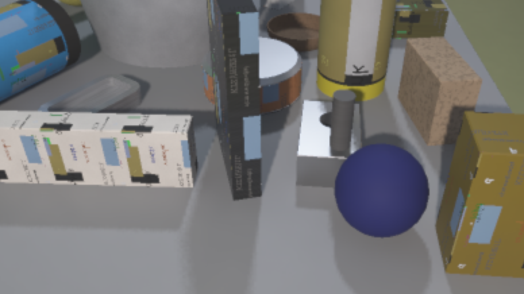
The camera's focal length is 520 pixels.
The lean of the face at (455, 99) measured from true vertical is 0°.
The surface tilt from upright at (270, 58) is 90°.
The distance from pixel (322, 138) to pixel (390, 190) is 8.6 cm.
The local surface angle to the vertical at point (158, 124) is 89°.
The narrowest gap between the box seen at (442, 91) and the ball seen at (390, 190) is 7.0 cm.
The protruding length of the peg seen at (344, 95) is 4.0 cm.
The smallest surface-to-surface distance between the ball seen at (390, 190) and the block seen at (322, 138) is 0.5 cm.
